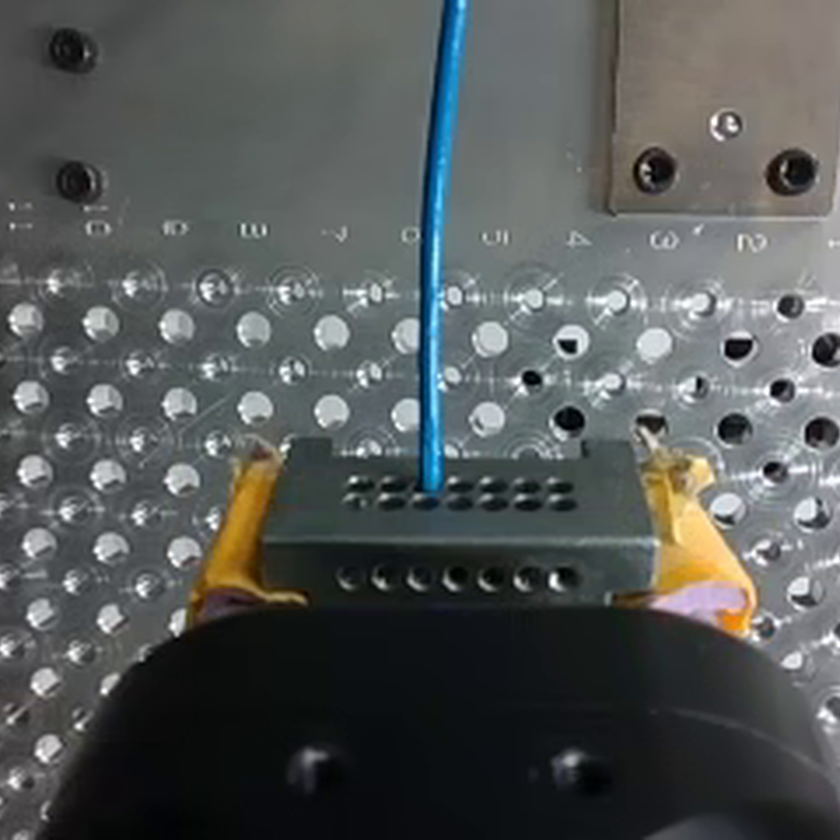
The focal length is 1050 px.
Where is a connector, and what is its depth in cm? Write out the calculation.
Position in the image: (453, 512)
Endpoints: (264, 521), (652, 521)
Size in pixels = 652 - 264 = 388 px
Actual size ≈ 4.2 cm
Depth = focal length · actual size / size in pixels = 1050 · 4.2 / 388 = 11.4 cm
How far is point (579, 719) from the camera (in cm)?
7.7
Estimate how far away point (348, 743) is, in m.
0.075
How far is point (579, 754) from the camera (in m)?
0.075
